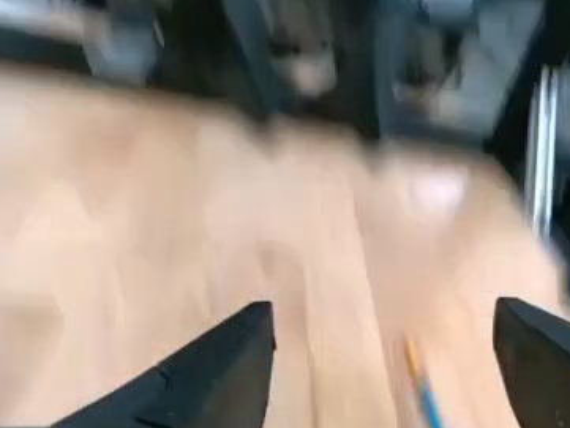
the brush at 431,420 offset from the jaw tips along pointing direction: 5 inches.
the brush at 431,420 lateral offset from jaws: Right: 2 inches.
